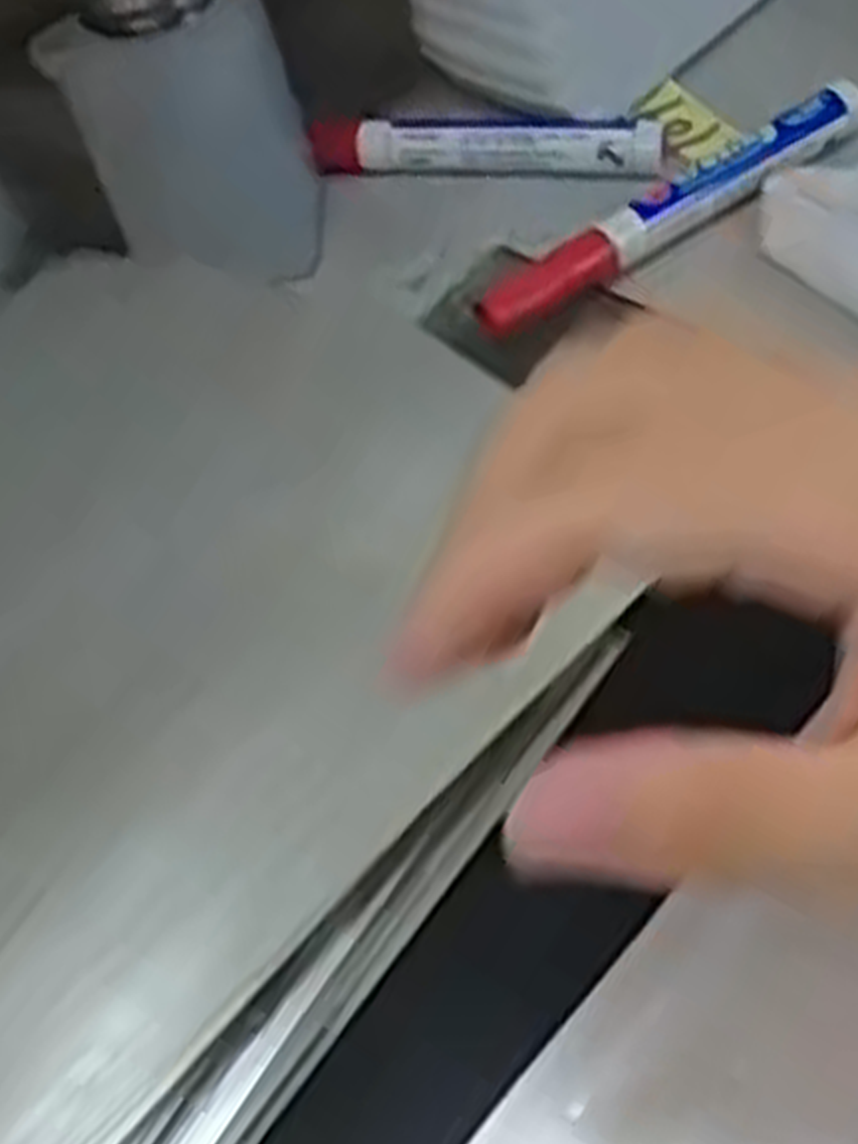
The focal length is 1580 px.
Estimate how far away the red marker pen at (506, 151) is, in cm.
49.5
